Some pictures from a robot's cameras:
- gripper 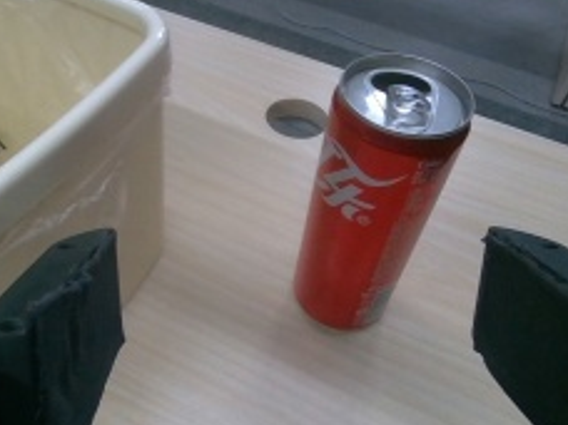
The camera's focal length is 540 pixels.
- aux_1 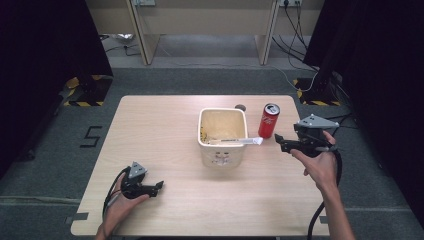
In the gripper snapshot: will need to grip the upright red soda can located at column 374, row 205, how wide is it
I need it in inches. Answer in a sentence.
The real-world width of the upright red soda can located at column 374, row 205 is close to 2.1 inches.
